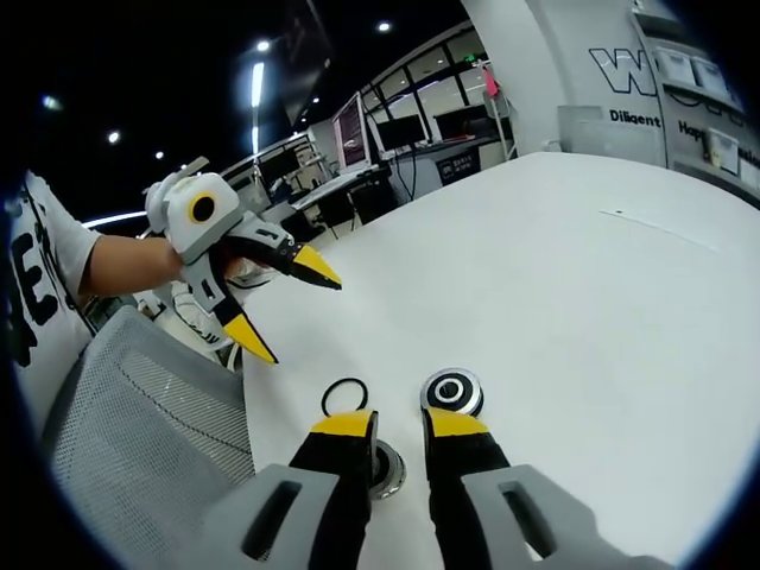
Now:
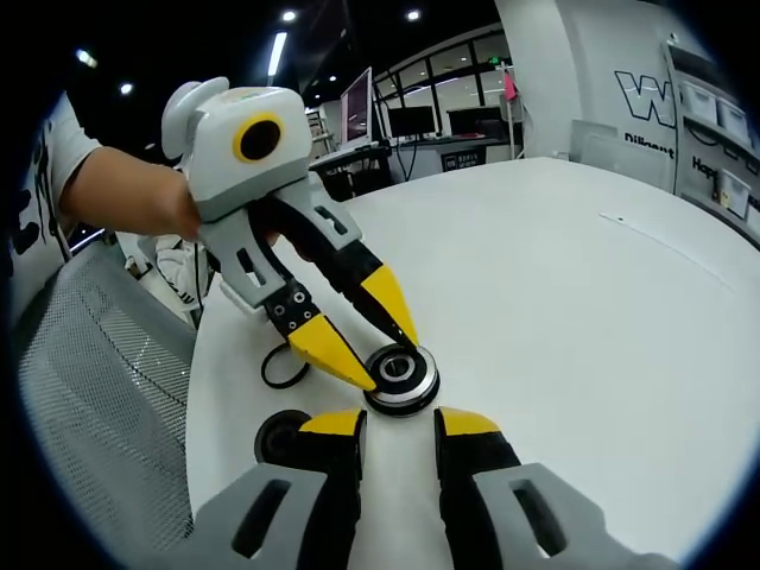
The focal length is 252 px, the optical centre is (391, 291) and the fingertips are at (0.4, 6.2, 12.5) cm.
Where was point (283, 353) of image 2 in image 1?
[339, 388]
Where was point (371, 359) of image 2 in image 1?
[425, 384]
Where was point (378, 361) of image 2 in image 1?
[432, 386]
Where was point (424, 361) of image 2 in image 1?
[469, 382]
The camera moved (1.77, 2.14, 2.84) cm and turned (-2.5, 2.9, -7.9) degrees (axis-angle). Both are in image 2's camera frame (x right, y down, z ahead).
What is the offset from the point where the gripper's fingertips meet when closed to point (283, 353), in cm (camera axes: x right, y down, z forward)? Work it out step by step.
Same point in image 1: (339, 388)
Lens distortion: too large to triangulate
Estimated depth ~ 18.4 cm
Right of the camera ~ -8.6 cm
Down from the camera ~ 5.0 cm
Offset = (right, down, depth) - fingertips = (-8.6, 5.0, 18.4) - (0.4, 6.2, 12.5) = (-9.0, -1.2, 5.9) cm
Between the fingers? no
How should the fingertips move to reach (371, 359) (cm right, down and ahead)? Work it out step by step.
Same point in image 1: (425, 384)
Lens distortion: too large to triangulate
Estimated depth ~ 14.0 cm
Right of the camera = (x - centre x) * depth / focal length = (371 - 391) * 14.0 / 252 = -1.1 cm
Down from the camera = (y - centre y) * depth / focal length = (359 - 291) * 14.0 / 252 = 3.8 cm
Offset = (right, down, depth) - fingertips = (-1.1, 3.8, 14.0) - (0.4, 6.2, 12.5) = (-1.5, -2.4, 1.5) cm
Between the fingers? no
